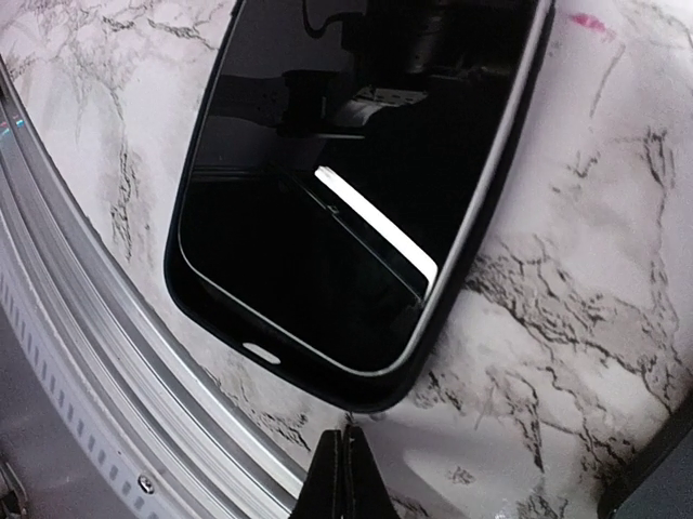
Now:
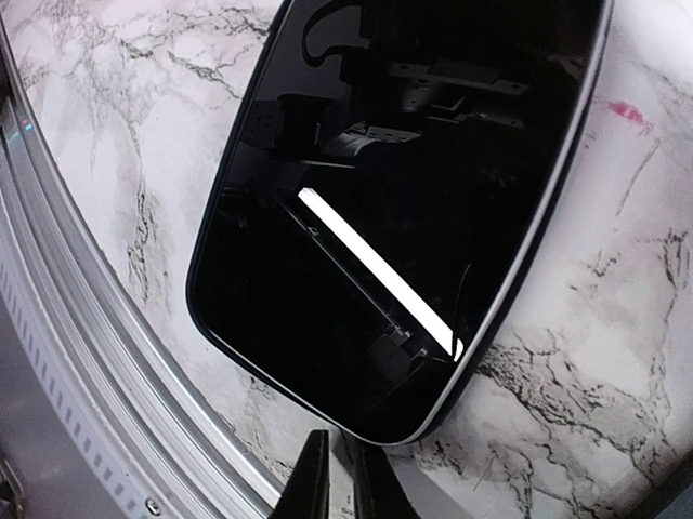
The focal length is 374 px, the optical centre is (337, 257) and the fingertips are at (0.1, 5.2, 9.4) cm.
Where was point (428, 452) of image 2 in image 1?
[422, 386]
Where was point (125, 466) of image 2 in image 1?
[116, 443]
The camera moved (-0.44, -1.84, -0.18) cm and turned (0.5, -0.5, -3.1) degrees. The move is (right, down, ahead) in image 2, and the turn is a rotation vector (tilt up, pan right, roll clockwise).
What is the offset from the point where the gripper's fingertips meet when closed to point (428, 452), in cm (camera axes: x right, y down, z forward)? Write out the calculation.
In image 1: (422, 386)
Lens distortion: too large to triangulate
Depth ≈ 8.8 cm
Right of the camera ≈ 2.4 cm
Down from the camera ≈ 5.2 cm
Offset = (right, down, depth) - fingertips = (2.4, 5.2, 8.8) - (0.1, 5.2, 9.4) = (2.3, 0.0, -0.6) cm
Between the fingers? maybe
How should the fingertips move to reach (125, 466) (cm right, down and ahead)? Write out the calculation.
In image 1: (116, 443)
Lens distortion: too large to triangulate
Depth ≈ 14.6 cm
Right of the camera ≈ -10.7 cm
Down from the camera ≈ 10.5 cm
Offset = (right, down, depth) - fingertips = (-10.7, 10.5, 14.6) - (0.1, 5.2, 9.4) = (-10.8, 5.3, 5.2) cm
Between the fingers? no
